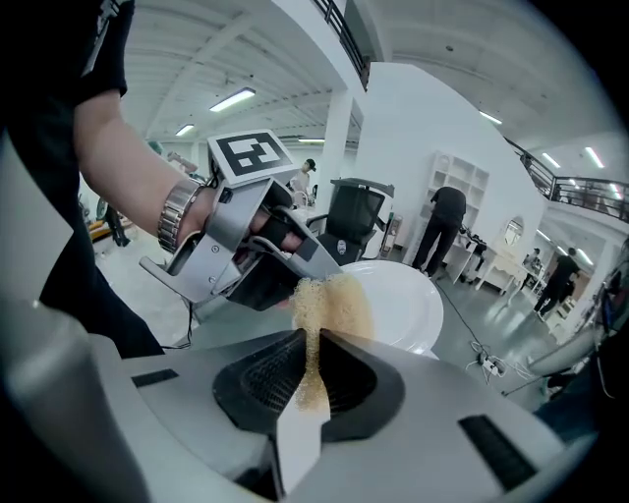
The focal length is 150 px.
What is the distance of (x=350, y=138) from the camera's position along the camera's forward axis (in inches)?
141.80

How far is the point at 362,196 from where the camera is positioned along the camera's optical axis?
1.32 m

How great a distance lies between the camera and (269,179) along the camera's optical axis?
103 mm

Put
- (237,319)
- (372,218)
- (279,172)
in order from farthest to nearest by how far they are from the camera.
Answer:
(372,218) > (237,319) > (279,172)

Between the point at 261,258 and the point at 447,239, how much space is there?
2137mm

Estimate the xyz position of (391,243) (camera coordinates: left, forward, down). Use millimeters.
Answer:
(-1165, 2076, -153)

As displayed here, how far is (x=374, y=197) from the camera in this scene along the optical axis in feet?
4.15

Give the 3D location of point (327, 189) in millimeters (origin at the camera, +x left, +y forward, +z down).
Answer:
(-186, 1931, -883)

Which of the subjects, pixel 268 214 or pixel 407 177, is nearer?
pixel 268 214

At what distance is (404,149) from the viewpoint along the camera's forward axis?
6.333ft

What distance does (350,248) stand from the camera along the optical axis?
4.371 ft

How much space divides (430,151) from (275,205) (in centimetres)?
297.1

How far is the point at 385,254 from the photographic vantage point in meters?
2.17

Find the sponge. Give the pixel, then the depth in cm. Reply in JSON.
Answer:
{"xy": [332, 303], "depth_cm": 10.9}

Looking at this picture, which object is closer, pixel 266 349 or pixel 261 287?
pixel 266 349

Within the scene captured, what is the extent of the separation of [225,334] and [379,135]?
3.37 meters

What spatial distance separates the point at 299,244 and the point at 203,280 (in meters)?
0.08

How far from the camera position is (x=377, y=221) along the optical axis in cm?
142.7
